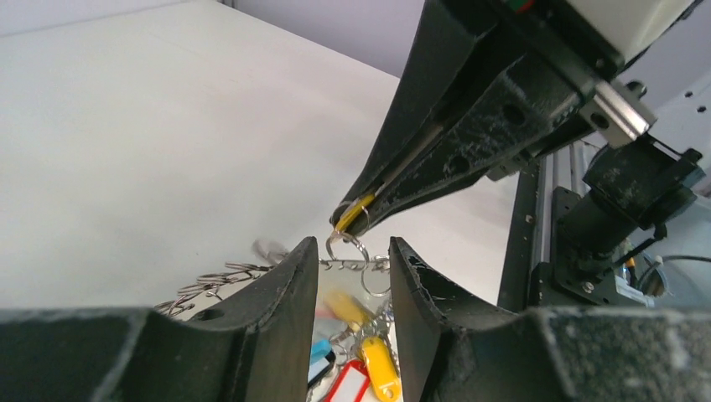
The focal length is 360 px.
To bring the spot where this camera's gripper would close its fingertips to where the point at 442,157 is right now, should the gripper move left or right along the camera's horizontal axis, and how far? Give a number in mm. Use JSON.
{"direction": "right", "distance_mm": 34}

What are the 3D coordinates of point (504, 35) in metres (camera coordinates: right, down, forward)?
(0.042, -0.048, 0.103)

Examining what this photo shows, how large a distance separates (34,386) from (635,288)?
523 mm

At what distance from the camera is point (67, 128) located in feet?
1.255

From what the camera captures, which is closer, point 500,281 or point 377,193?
point 377,193

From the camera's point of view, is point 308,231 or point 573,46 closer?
point 573,46

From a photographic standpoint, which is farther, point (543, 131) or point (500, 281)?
point (500, 281)

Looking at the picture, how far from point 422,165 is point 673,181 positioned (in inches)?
12.43

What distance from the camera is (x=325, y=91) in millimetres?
579

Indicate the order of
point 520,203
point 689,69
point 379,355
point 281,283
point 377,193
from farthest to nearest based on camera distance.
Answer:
point 689,69 → point 520,203 → point 379,355 → point 377,193 → point 281,283

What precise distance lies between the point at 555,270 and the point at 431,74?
1.128 feet

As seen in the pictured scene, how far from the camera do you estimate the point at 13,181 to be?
320 mm

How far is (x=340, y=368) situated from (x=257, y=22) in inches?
27.30

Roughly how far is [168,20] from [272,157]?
1.329ft

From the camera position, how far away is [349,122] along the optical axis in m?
0.525

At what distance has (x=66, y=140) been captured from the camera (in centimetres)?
36.9

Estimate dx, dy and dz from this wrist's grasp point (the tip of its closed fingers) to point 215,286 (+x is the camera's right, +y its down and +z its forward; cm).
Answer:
(-11.2, 4.8, 13.8)

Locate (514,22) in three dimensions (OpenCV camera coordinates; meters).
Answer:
(0.043, -0.050, 0.099)

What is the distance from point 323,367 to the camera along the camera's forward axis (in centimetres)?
25.9

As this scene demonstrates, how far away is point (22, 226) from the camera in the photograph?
291 mm

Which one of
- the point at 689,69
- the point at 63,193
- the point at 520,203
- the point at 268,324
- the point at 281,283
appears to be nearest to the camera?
the point at 268,324

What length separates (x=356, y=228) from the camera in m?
0.173

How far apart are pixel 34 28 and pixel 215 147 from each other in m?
0.343

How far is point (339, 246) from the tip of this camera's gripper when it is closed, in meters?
0.205

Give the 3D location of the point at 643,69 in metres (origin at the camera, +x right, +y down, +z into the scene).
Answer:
(0.457, -0.215, 0.574)

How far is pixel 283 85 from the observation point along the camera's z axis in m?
0.562

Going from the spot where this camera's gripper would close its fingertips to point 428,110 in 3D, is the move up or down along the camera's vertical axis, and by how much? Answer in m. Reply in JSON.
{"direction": "up", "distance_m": 0.051}
